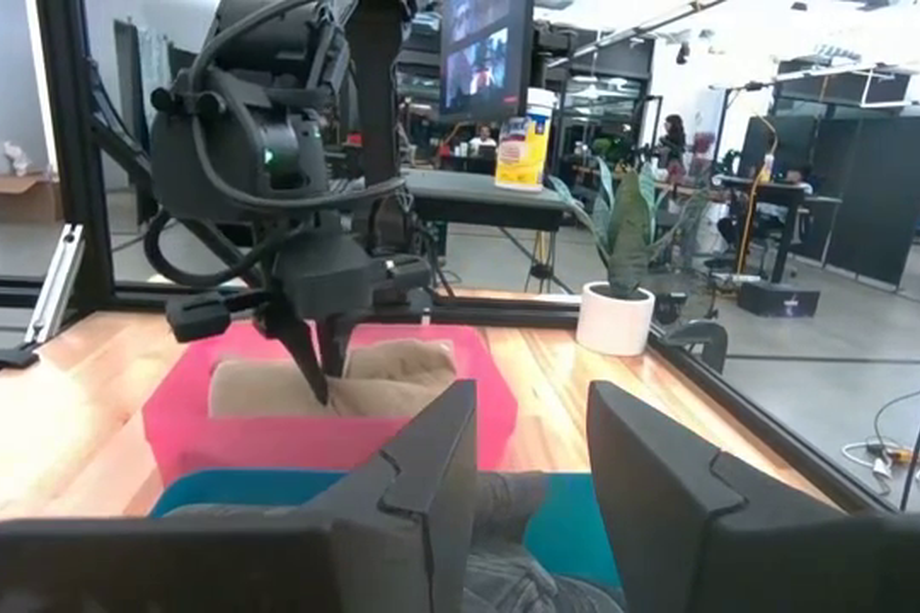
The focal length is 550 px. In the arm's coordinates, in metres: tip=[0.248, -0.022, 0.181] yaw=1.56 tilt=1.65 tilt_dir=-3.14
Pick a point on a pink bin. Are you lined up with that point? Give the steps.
Pink bin: at (196, 443)
Where the gripper would land if lowered straight down: below the picture
Gap right in the picture ~ -0.186 m
Gap up in the picture ~ 0.223 m
Picture right, in the arm's axes = (cos(yaw), sin(yaw)) = (cos(1.56), sin(1.56)) = (0.011, 1.000)
Picture up, in the arm's axes = (-sin(yaw), cos(yaw)) = (-1.000, 0.011)
Move = gap right * picture right + gap up * picture up = -0.186 * (0.011, 1.000) + 0.223 * (-1.000, 0.011) = (-0.225, -0.184) m
New position = tip + move = (0.248, -0.022) + (-0.225, -0.184) = (0.023, -0.206) m
Length of the move = sqrt((-0.225)**2 + (-0.184)**2) = 0.291 m
Lined up (within 0.02 m)? 0.291 >= 0.02, so no
